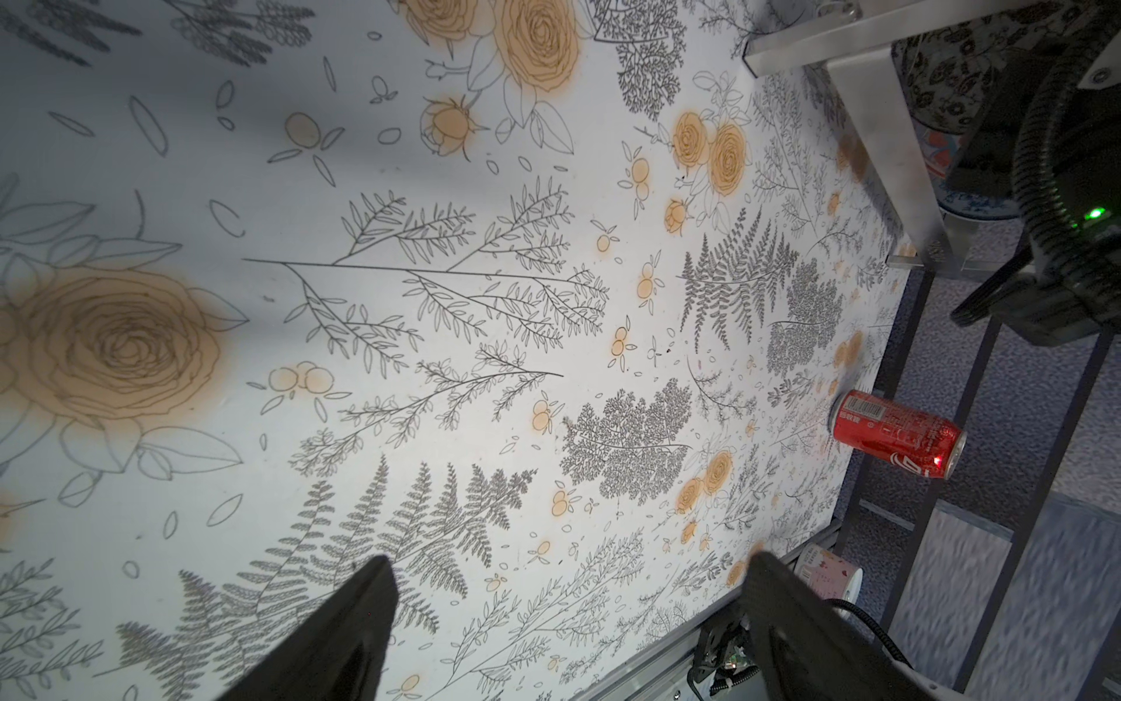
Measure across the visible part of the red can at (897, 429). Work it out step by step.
Actual size ~ 6.1 cm
Opposite edges: (887, 460), (905, 406)
Apparent size = sqrt((905 - 887)**2 + (460 - 406)**2) = 57 px
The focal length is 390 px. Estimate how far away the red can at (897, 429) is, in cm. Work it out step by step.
Distance from the camera = focal length * actual size / apparent size = 390 * 6.1 / 57 = 41.7 cm
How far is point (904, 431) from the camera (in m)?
0.434
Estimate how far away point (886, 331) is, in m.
0.558
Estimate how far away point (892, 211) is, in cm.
45.6
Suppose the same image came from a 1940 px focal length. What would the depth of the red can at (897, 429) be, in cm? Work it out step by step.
Distance from the camera = focal length * actual size / apparent size = 1940 * 6.1 / 57 = 207.6 cm
